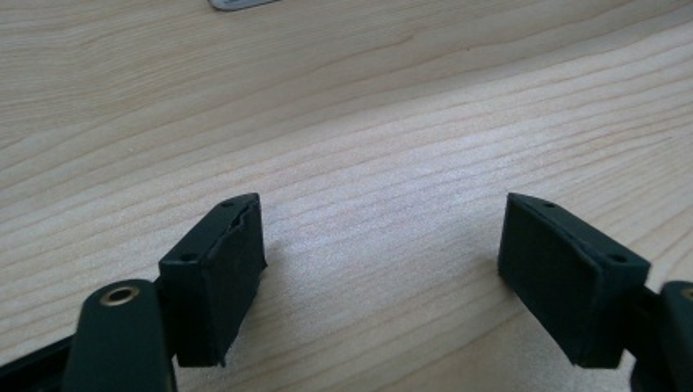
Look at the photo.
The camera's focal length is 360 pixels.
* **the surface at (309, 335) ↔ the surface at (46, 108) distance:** 13.5 centimeters
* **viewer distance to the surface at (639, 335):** 6.2 centimeters
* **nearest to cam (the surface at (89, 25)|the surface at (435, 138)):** the surface at (435, 138)
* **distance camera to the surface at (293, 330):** 9.6 centimeters
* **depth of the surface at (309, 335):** 9.5 centimeters
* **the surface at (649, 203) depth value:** 11.5 centimeters
